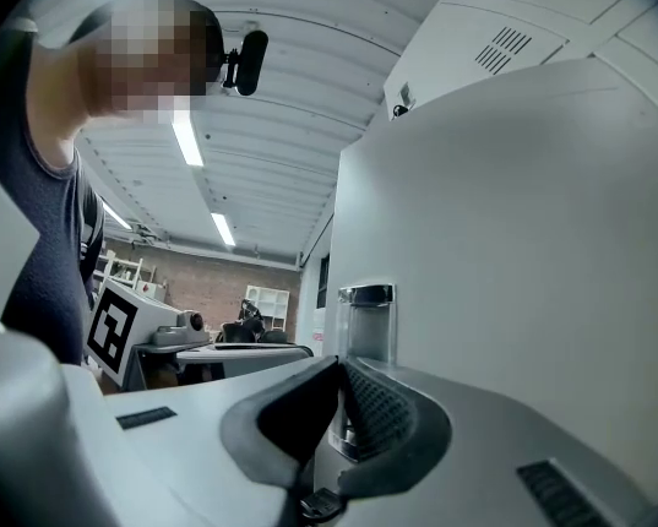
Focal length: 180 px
Of pixel (188, 172) and the latch at (365, 319), the one with the larger depth is pixel (188, 172).
Pixel (206, 239) sits 3.9 metres from the camera.
The camera depth at pixel (352, 119) is 1.4 metres.
Relative to the camera, pixel (295, 369) sits at a depth of 0.1 metres.
The camera depth at pixel (260, 108) is 1.4 metres.
